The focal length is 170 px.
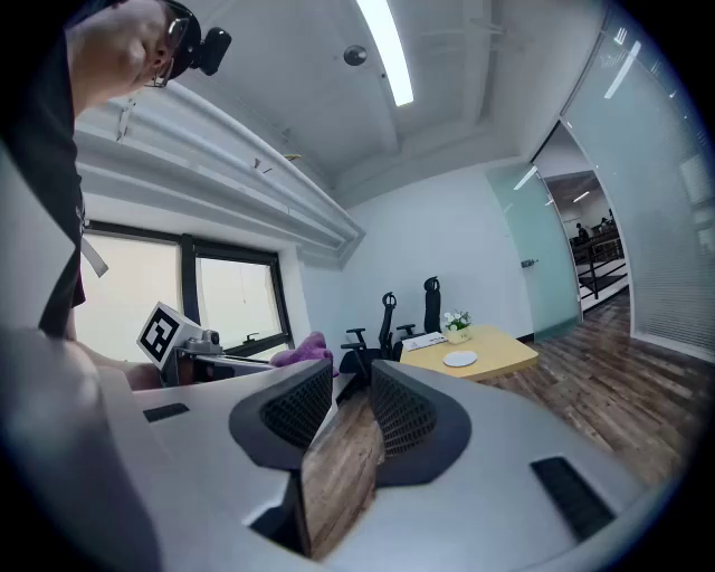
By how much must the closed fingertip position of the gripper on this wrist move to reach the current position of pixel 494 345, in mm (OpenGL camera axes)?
(689, -263, -552)

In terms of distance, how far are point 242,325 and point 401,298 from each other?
183.3cm

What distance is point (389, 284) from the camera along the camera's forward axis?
7.442 feet

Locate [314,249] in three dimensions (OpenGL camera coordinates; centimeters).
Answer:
(-50.9, 39.9, -208.0)

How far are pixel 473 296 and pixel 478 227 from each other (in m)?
0.89

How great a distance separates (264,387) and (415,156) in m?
3.05

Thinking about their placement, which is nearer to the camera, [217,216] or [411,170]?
[217,216]

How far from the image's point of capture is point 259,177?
3.149 ft

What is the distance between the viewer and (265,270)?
1.61 meters

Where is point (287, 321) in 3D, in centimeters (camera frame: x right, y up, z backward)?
(-68.5, -40.8, -163.2)

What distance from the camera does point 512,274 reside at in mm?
1652

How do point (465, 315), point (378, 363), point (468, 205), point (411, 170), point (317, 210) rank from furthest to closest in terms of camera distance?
point (411, 170), point (468, 205), point (317, 210), point (465, 315), point (378, 363)

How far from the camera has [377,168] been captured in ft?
7.95

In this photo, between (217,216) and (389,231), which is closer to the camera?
(217,216)

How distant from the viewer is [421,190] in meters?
2.13

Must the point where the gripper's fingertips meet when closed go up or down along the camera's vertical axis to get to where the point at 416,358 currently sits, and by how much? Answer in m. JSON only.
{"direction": "down", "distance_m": 0.366}

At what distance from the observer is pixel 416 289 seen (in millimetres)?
2126

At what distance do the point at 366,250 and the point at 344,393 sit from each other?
1.92 meters

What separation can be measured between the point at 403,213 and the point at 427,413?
8.120 feet

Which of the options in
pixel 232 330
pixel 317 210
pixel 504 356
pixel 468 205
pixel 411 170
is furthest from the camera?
pixel 411 170

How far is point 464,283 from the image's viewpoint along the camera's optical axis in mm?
1897

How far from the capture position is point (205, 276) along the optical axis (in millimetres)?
1033

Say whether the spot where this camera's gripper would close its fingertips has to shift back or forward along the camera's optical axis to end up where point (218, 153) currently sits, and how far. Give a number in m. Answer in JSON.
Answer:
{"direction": "forward", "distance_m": 0.550}

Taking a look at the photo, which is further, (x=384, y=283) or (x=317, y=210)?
(x=384, y=283)

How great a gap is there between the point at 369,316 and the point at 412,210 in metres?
1.61

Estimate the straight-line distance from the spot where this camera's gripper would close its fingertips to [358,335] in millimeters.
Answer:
2114

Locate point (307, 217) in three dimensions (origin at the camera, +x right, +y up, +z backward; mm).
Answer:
(-493, 671, -1674)
